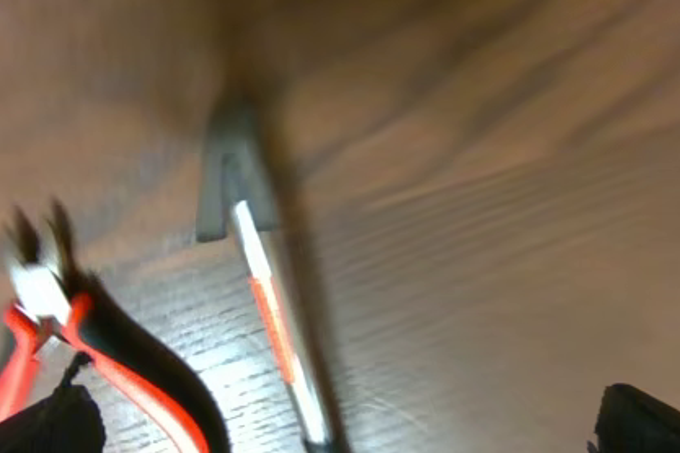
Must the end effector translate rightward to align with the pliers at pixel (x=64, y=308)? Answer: no
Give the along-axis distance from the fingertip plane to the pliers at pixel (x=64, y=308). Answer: Still 63 millimetres.
